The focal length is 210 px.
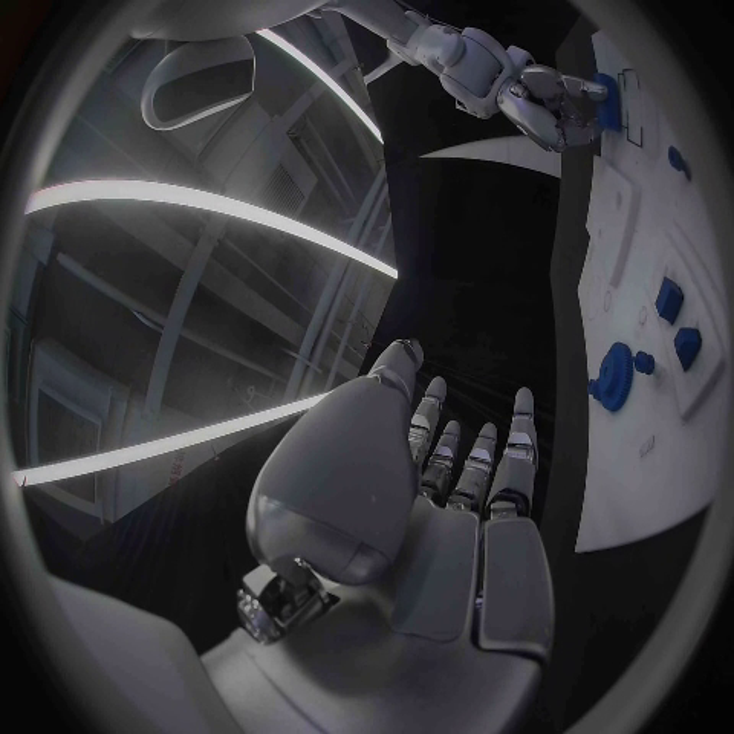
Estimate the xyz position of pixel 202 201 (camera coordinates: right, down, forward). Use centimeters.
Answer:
(-98.0, -79.1, 83.2)

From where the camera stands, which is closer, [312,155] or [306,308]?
[312,155]

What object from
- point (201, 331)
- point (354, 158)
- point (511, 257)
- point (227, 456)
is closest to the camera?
point (227, 456)

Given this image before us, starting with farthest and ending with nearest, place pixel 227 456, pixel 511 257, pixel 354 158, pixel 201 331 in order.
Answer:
pixel 354 158 > pixel 201 331 > pixel 511 257 > pixel 227 456

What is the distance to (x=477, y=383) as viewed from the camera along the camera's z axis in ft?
3.69

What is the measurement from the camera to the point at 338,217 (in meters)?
2.35

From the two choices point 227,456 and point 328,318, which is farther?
point 328,318

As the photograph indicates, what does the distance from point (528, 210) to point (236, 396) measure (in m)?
2.90

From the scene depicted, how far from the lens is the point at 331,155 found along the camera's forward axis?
1958 millimetres

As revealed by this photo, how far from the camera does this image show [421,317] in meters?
1.54

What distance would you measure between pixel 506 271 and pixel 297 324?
2.27 m

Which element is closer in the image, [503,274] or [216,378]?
[503,274]

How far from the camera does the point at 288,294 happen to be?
7.484 feet

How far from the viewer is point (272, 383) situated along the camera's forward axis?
2404 mm

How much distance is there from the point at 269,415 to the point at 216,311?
1.01 m

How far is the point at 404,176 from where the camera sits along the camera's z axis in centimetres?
117.7

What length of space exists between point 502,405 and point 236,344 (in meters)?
2.39

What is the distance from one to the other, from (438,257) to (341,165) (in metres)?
1.75

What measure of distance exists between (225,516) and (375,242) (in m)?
3.07

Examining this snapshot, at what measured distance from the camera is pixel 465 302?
130.5 centimetres

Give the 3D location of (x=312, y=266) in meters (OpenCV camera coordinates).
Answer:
(-0.709, -1.023, 2.431)

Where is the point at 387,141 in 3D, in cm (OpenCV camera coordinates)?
(12.0, -119.3, 104.7)

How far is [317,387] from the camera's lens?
2983 millimetres
